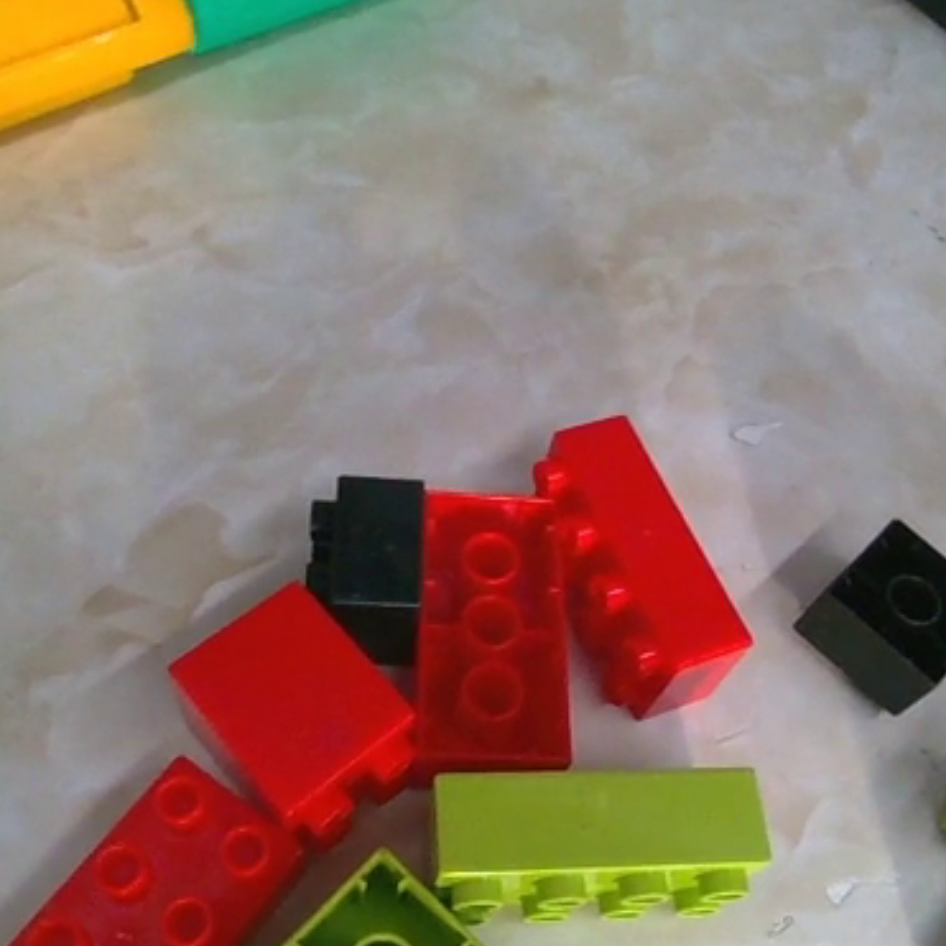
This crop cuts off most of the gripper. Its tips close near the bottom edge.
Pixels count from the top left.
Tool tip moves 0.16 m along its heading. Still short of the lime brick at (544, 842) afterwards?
Nope
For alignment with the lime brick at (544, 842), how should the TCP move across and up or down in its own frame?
1.4 cm right, then 5.6 cm down
